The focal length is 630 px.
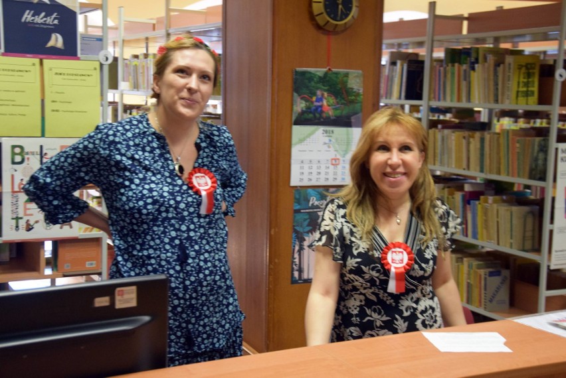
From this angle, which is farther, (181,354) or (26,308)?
(181,354)

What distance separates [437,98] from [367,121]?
10.5 ft

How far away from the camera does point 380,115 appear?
2240 millimetres

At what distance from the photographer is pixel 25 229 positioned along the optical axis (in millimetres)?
3240

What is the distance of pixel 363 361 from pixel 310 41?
2279 mm

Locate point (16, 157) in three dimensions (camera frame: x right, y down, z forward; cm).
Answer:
(-134, -16, 317)

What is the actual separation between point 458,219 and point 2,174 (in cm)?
222

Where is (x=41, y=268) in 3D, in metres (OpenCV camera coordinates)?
(-1.28, 0.42, 3.34)

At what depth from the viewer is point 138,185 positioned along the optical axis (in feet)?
6.62

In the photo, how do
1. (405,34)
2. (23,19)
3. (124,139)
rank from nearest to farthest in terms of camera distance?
(124,139), (23,19), (405,34)

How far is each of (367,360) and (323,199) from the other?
208 centimetres

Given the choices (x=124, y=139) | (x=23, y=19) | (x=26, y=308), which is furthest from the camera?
(x=23, y=19)

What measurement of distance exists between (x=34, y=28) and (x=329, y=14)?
1555mm

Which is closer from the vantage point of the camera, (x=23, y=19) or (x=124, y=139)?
(x=124, y=139)

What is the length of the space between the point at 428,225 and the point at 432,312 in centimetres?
31

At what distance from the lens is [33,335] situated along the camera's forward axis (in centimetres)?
127

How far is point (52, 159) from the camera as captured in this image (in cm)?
211

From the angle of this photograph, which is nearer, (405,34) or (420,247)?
(420,247)

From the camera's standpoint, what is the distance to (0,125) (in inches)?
123

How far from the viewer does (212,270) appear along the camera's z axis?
2.11m

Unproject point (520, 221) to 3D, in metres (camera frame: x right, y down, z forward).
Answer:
(1.64, 0.22, 4.36)

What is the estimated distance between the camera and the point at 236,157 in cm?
238

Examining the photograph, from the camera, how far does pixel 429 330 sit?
6.48 feet
